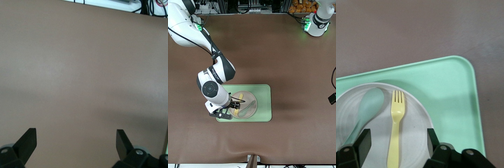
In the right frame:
Prompt: you're the gripper. is the off-white plate at x=415, y=134 less than 20 cm from your fingertips?
Response: yep

Prompt: left or right of the gripper, the grey-green spoon at x=366, y=108?
Response: left

Prompt: How far off is the light-green tray at x=449, y=91 from whoever took this picture?
Response: 24.0 cm

Prompt: How far is the pale-yellow fork at x=397, y=122 from the end of the gripper fingers?
Response: 8.2 cm

